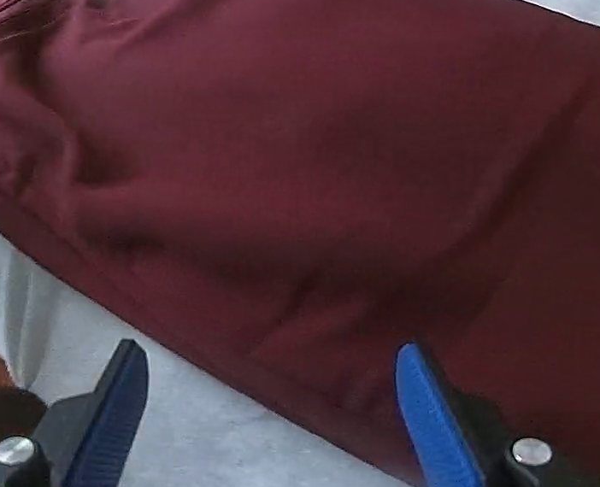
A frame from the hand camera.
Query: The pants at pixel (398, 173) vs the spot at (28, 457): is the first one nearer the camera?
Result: No.
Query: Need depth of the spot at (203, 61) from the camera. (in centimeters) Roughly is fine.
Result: About 26cm.
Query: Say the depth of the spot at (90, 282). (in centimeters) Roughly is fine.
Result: That's 26cm.
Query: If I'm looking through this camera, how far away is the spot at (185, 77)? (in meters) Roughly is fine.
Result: 0.26m, roughly.
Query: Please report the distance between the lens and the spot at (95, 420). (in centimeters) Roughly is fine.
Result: It's about 8cm away.
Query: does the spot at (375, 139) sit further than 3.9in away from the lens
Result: Yes.
